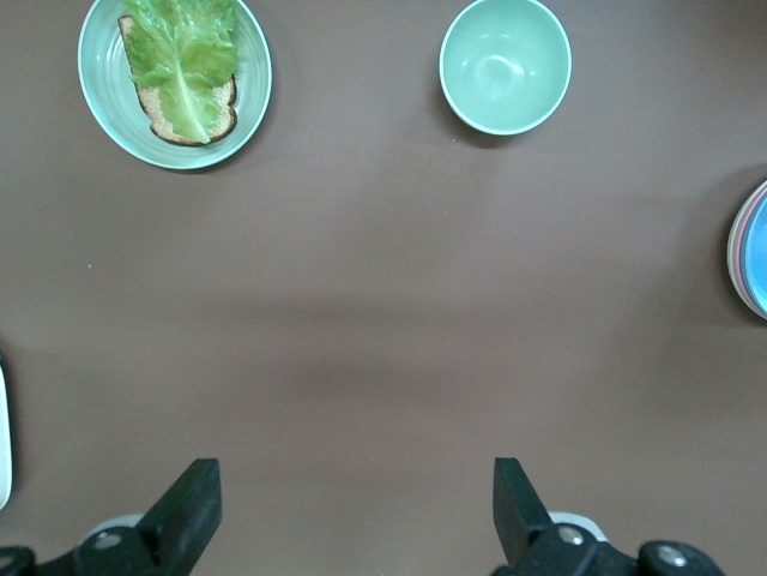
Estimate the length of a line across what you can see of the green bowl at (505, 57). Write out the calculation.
Real span: about 13.3 cm
Edges: (440, 67), (571, 67)
Span in the image = 571 - 440 = 131 px
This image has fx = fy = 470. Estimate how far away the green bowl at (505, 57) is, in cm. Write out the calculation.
Depth = focal length * real span / span in the image = 470 * 13.3 / 131 = 47.7 cm
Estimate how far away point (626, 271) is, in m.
0.557
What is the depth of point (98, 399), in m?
0.566
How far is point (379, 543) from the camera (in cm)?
60.9
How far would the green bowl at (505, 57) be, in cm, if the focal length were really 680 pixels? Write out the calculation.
Depth = focal length * real span / span in the image = 680 * 13.3 / 131 = 69.0 cm
